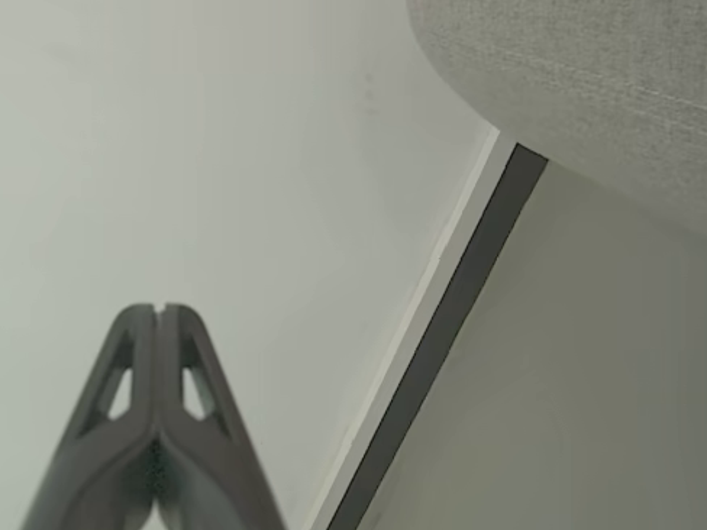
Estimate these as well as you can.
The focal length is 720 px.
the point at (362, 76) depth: 26.7 inches
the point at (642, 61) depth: 9.9 inches
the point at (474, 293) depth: 32.1 inches
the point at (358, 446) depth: 33.6 inches
